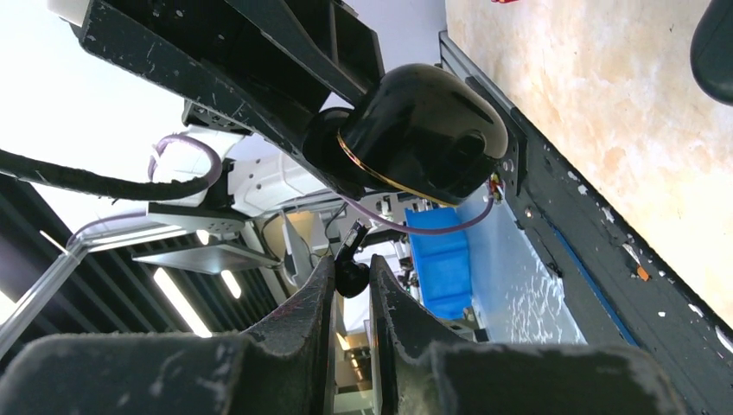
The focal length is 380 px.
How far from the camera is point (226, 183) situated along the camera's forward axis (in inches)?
19.14

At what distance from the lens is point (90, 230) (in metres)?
0.897

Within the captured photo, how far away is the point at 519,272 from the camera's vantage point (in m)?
0.443

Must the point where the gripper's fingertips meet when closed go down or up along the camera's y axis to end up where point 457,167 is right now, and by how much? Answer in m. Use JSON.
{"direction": "up", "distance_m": 0.032}

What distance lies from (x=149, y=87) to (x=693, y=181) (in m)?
0.811

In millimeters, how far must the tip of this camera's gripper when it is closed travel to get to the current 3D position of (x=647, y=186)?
166

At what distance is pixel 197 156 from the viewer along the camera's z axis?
14.09 inches

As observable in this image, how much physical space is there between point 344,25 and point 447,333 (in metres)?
0.146

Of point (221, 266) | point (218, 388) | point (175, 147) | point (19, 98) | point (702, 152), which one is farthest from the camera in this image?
point (221, 266)

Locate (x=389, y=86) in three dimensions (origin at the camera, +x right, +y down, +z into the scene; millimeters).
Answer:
(6, -31, 96)

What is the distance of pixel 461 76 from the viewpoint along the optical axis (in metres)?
0.577

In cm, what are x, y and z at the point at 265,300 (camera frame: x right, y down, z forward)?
(-134.5, 120.3, 497.6)

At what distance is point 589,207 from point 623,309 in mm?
71

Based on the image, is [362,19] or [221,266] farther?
[221,266]

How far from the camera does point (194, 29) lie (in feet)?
0.511

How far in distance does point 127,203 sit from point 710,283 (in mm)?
1014

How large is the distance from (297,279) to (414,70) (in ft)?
2.300

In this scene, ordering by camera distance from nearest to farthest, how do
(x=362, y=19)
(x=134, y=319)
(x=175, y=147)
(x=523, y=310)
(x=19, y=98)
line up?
(x=175, y=147) < (x=523, y=310) < (x=362, y=19) < (x=19, y=98) < (x=134, y=319)

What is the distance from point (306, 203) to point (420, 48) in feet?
1.324

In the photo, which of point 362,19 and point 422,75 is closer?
point 422,75

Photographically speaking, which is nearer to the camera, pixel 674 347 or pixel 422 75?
pixel 422 75

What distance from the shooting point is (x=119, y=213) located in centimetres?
89.5

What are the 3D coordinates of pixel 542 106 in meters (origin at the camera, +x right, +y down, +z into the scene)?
(0.147, -0.086, 0.310)

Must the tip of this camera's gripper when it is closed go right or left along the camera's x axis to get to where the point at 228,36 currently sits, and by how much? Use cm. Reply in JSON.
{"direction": "left", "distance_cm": 5.6}

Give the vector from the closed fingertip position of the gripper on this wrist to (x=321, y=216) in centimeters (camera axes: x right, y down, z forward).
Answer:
(-10.1, -0.5, 73.0)

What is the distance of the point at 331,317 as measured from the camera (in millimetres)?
89

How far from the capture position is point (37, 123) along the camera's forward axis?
72.7 cm
